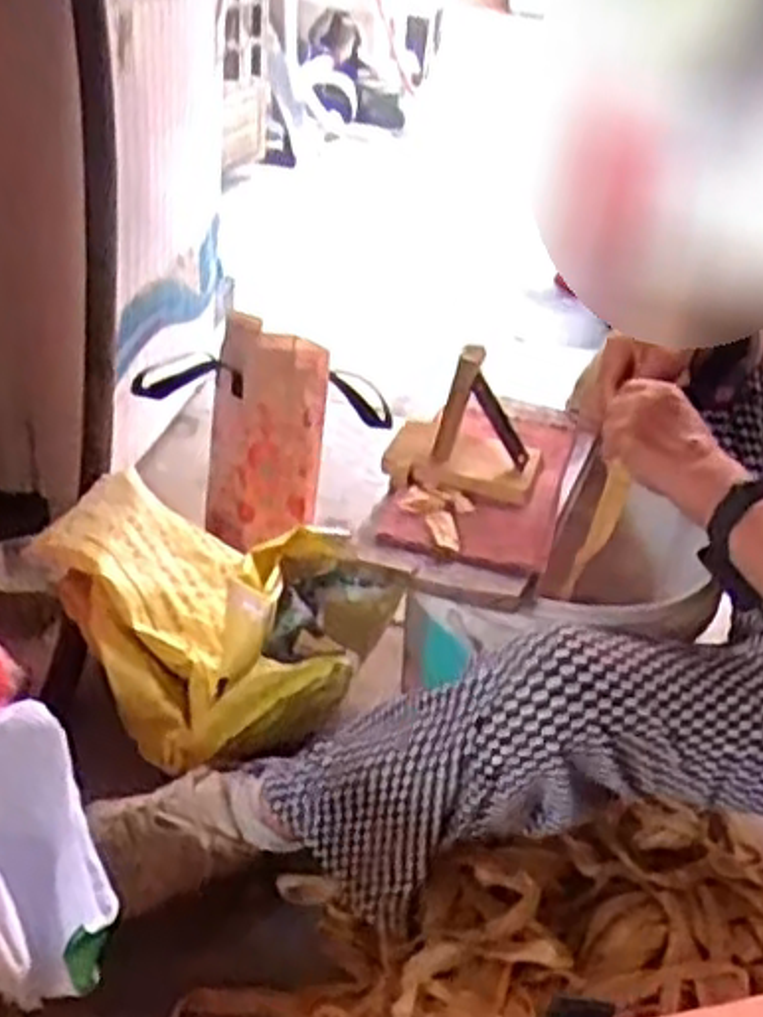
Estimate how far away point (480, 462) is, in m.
0.981
